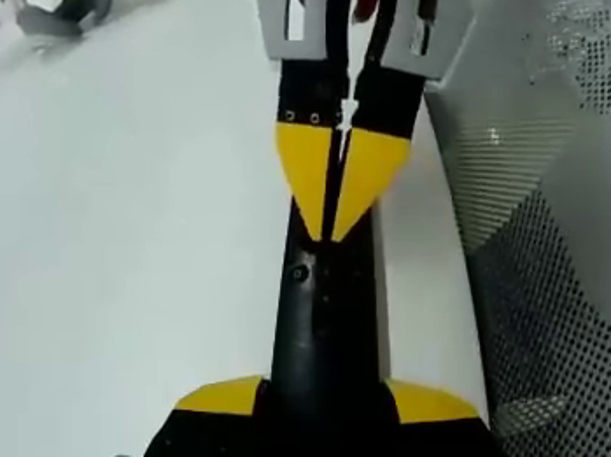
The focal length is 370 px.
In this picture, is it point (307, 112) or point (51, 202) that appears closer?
point (307, 112)

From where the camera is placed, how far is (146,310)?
155 mm

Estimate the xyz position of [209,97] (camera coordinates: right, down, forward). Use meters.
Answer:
(-0.076, -0.100, 0.268)

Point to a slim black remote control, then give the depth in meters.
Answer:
(321, 333), 0.128 meters

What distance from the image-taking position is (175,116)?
254 millimetres

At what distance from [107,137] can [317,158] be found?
7.77 inches

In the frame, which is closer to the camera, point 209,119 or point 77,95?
point 209,119

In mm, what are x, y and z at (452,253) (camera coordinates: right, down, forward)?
(69, 12, 165)

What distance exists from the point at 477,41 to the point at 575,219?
0.472ft

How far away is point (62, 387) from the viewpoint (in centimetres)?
12.9

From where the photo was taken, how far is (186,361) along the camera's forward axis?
0.140 metres

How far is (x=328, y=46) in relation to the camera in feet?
0.374

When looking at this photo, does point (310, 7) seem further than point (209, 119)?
No

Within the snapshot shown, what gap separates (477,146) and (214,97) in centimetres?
19.4

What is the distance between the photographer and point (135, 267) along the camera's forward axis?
0.171 meters

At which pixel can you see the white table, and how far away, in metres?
(49, 272), 0.169 metres

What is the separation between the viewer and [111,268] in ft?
0.559

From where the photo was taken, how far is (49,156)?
236mm

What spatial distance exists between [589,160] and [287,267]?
0.480 ft
